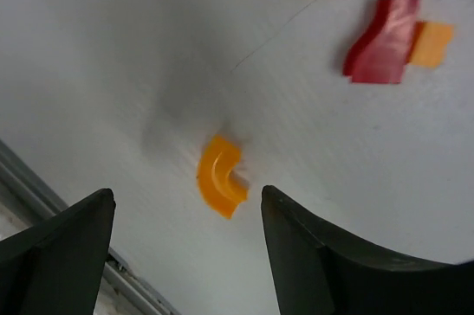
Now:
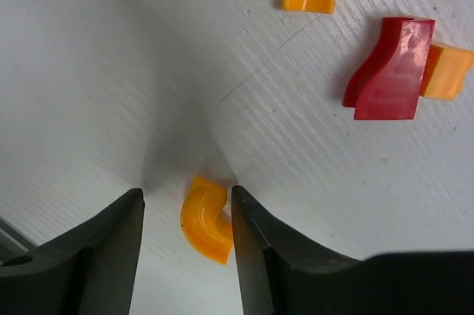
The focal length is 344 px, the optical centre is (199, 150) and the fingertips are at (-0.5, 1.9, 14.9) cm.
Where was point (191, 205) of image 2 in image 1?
[207, 162]
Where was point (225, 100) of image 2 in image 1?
[238, 67]
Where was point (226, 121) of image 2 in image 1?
[238, 86]
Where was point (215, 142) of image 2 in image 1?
[228, 105]
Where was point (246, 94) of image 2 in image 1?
[257, 62]
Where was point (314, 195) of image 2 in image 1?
[314, 158]
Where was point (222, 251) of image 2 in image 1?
[229, 207]
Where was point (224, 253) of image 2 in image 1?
[230, 209]
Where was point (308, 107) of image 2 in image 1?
[311, 74]
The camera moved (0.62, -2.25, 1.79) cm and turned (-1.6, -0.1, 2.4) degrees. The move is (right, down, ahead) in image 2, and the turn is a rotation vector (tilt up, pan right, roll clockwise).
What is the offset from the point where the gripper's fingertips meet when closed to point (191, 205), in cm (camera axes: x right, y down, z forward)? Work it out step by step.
In image 1: (207, 162)
Lens distortion: small
Corrected for the turn = (207, 162) rotated by (1.6, 0.1, -2.4) degrees = (208, 152)
Parallax in y = 152 − 205 = -53 px
Pixels from centre = 152 − 150 = 2 px
Depth = (focal length × move down − pixels from centre × move ahead) / parallax = (344 × (-2.25) − 2 × 1.79) / (-53) = (-774 − 3.58) / (-53) = -777.58 / (-53) = 14.7 cm
Right of the camera = (x − centre x) × depth / focal length = (191 − 199) × 14.7 / 344 = -0.3 cm
Down from the camera = (y − centre y) × depth / focal length = (205 − 150) × 14.7 / 344 = 2.4 cm
Offset = (right, down, depth) − fingertips = (-0.3, 2.4, 14.7) − (-0.5, 1.9, 14.9) = (0.2, 0.5, -0.2) cm
Between the fingers? yes
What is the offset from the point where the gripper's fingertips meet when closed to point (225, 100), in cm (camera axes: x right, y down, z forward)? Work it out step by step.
In image 1: (238, 67)
Lens distortion: small
Corrected for the turn = (238, 67) rotated by (1.6, 0.1, -2.4) degrees = (235, 55)
Parallax in y = 55 − 100 = -45 px
Pixels from centre = 55 − 150 = -95 px
Depth = (focal length × move down − pixels from centre × move ahead) / parallax = (344 × (-2.25) − (-95) × 1.79) / (-45) = (-774 − (-170.05)) / (-45) = -603.95 / (-45) = 13.4 cm
Right of the camera = (x − centre x) × depth / focal length = (225 − 199) × 13.4 / 344 = 1.0 cm
Down from the camera = (y − centre y) × depth / focal length = (100 − 150) × 13.4 / 344 = -1.9 cm
Offset = (right, down, depth) − fingertips = (1.0, -1.9, 13.4) − (-0.5, 1.9, 14.9) = (1.5, -3.8, -1.5) cm
Between the fingers? no
